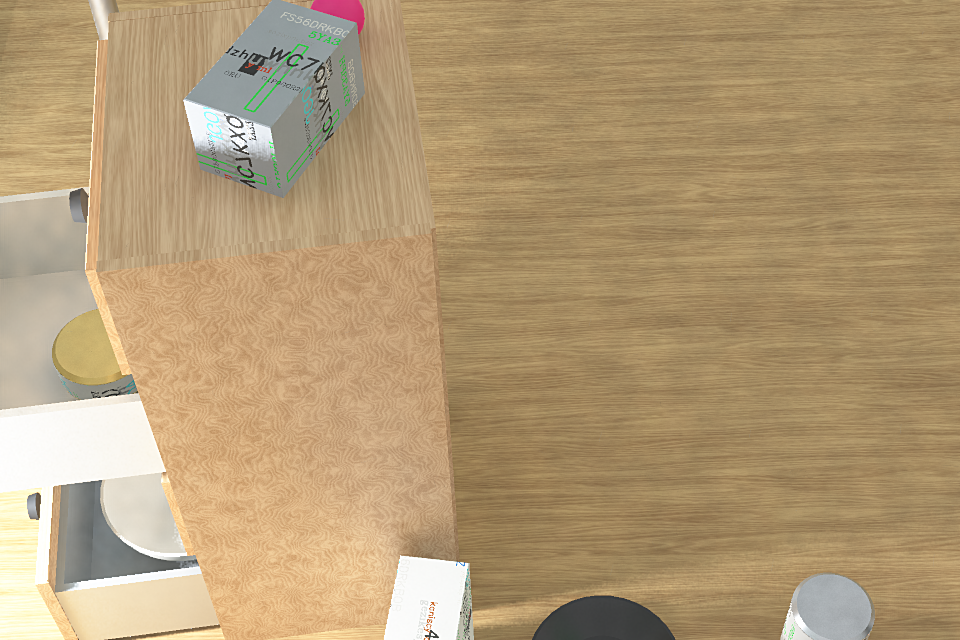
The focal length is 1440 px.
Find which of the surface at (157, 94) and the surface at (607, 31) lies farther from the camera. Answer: the surface at (607, 31)
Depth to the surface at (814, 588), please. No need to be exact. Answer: ~1.3 m
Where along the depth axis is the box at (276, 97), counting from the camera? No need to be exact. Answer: ~1.0 m
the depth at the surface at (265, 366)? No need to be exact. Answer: ~1.1 m
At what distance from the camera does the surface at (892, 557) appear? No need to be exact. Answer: ~1.4 m
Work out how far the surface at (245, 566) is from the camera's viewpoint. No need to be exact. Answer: ~1.3 m
